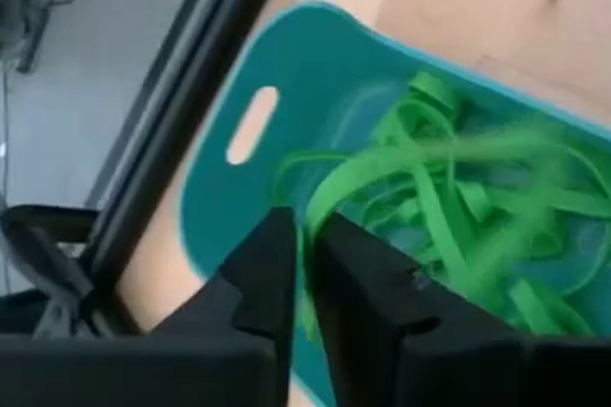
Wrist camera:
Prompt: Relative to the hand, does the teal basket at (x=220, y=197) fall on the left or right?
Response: Left.

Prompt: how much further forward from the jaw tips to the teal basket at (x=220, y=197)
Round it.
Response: ~3 in.

